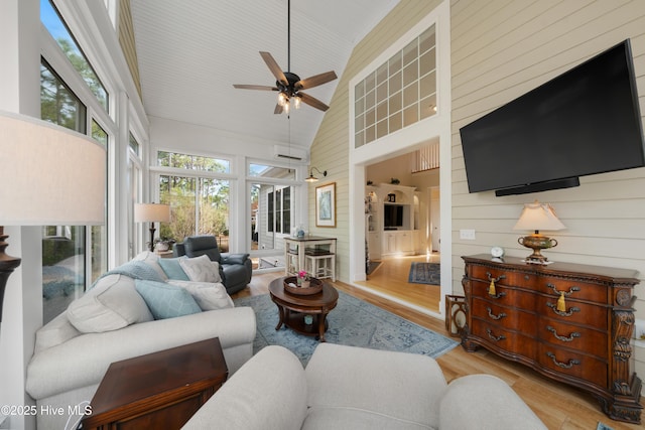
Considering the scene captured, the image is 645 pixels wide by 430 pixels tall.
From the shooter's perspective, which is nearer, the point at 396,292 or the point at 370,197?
the point at 396,292

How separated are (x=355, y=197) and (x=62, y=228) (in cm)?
372

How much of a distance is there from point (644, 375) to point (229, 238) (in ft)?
18.5

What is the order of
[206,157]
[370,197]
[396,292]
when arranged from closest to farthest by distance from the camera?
[396,292], [206,157], [370,197]

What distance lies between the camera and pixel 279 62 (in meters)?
4.16

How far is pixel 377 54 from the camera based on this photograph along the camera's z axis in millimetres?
3861

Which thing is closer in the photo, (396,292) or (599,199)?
(599,199)

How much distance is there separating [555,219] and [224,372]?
8.33 feet

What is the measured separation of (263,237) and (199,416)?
5.97m

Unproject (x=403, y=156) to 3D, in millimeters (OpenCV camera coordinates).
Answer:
(2934, -2114, 8250)

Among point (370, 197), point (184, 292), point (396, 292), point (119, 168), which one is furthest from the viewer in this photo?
point (370, 197)

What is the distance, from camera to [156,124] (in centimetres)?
441

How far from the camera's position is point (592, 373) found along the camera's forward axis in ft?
5.02

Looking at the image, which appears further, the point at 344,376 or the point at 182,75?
the point at 182,75

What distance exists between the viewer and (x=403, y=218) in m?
7.91

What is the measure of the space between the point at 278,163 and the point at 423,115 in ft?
11.7

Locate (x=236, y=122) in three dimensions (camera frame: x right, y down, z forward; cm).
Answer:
(-188, -202, 496)

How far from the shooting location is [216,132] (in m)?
4.96

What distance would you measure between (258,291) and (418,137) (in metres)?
3.47

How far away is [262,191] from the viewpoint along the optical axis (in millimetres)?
6602

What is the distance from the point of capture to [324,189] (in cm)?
527

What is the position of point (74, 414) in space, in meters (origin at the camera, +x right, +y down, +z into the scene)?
(-1.19, 0.96, 1.09)

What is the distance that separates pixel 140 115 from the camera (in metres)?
3.56
